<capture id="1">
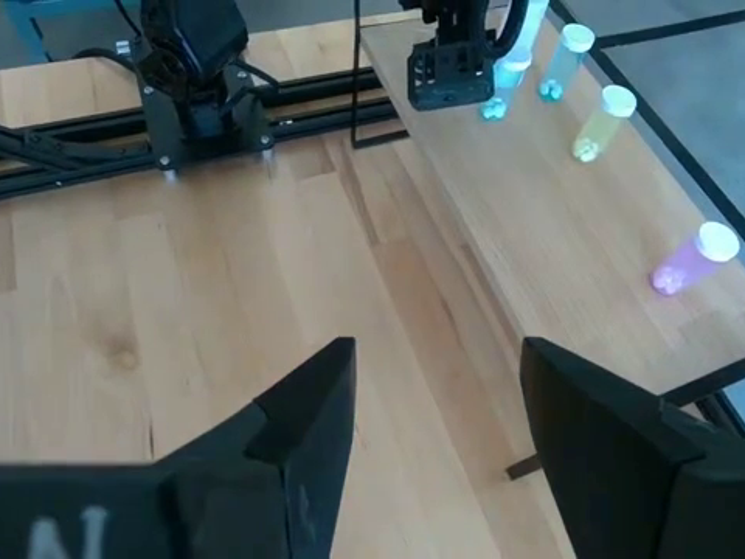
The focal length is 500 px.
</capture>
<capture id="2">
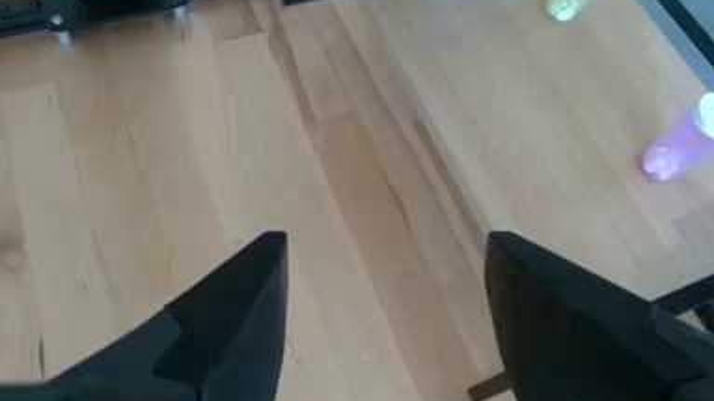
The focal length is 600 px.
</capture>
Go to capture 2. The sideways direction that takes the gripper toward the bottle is right.
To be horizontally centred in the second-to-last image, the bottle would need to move left.
